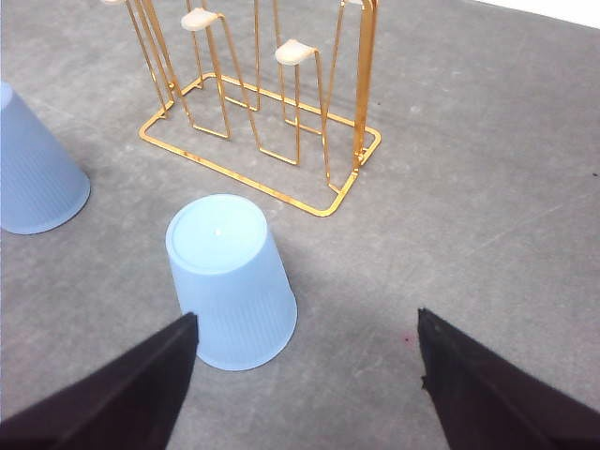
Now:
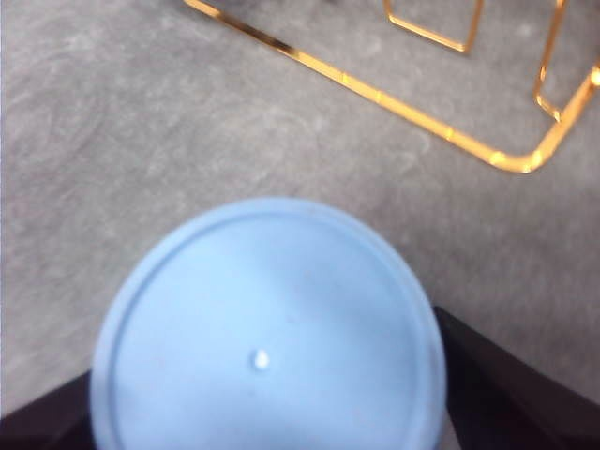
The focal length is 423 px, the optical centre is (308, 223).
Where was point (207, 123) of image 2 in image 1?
[159, 199]
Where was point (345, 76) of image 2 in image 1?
[238, 175]
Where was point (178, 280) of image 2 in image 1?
[189, 218]
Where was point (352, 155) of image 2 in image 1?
hidden
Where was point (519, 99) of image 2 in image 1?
[322, 185]
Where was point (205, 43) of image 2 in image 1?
[155, 159]
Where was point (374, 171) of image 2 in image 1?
hidden
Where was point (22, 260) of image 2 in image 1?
[36, 280]
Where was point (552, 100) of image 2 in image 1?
[336, 185]
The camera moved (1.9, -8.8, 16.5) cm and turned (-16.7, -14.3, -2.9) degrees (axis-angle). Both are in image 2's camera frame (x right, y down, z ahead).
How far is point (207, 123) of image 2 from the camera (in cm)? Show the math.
Same point in image 1: (159, 199)
Lens distortion: small
Without the rotation = (159, 199) rotated by (16.7, 14.3, 2.9) degrees = (270, 69)
Parallax in x = 270 − 207 = 63 px
Pixels from centre = 270 − 308 = -38 px
Depth = (focal length × move right − pixels from centre × move ahead) / parallax = (423 × 1.9 − (-38) × 16.5) / 63 = (803.7 − (-627)) / 63 = 1430.7 / 63 = 22.7 cm
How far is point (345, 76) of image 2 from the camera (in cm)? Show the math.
Same point in image 1: (238, 175)
Lens distortion: small
Without the rotation = (238, 175) rotated by (16.7, 14.3, 2.9) degrees = (350, 41)
Parallax in y = 41 − 76 = -35 px
Pixels from centre = 41 − 223 = -182 px
Depth = (focal length × move down − pixels from centre × move ahead) / parallax = (423 × (-8.8) − (-182) × 16.5) / (-35) = (-3722.4 − (-3003)) / (-35) = -719.4 / (-35) = 20.6 cm
